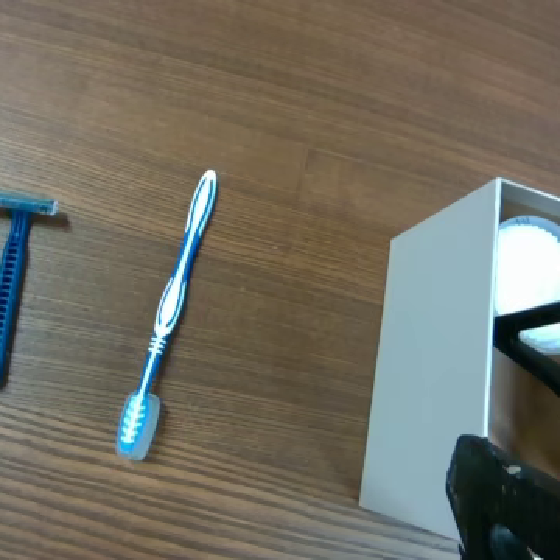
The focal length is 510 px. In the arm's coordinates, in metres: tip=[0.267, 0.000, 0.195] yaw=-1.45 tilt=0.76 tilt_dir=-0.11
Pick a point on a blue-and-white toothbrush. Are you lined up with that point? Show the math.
Blue-and-white toothbrush: at (140, 411)
Going straight down, the gripper lands at: (133, 436)
Gap right in the picture ~ 0.004 m
Gap up in the picture ~ 0.013 m
Picture right, in the arm's axes = (cos(yaw), sin(yaw)) = (cos(-1.45), sin(-1.45)) = (0.121, -0.993)
Picture up, in the arm's axes = (-sin(yaw), cos(yaw)) = (0.993, 0.121)
Move = gap right * picture right + gap up * picture up = 0.004 * (0.121, -0.993) + 0.013 * (0.993, 0.121) = (0.013, -0.002) m
New position = tip + move = (0.267, 0.000) + (0.013, -0.002) = (0.280, -0.002) m
Length of the move = sqrt(0.013**2 + (-0.002)**2) = 0.013 m
Lined up (within 0.02 m)? 0.013 < 0.02, so yes
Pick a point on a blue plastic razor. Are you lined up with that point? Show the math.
Blue plastic razor: at (24, 204)
Going straight down, the gripper lands at: (133, 436)
Gap right in the picture ~ -0.071 m
Gap up in the picture ~ 0.129 m
Picture right, in the arm's axes = (cos(yaw), sin(yaw)) = (cos(-1.45), sin(-1.45)) = (0.121, -0.993)
Picture up, in the arm's axes = (-sin(yaw), cos(yaw)) = (0.993, 0.121)
Move = gap right * picture right + gap up * picture up = -0.071 * (0.121, -0.993) + 0.129 * (0.993, 0.121) = (0.120, 0.086) m
New position = tip + move = (0.267, 0.000) + (0.120, 0.086) = (0.387, 0.086) m
Length of the move = sqrt(0.120**2 + 0.086**2) = 0.148 m
Lined up (within 0.02 m)? 0.148 >= 0.02, so no
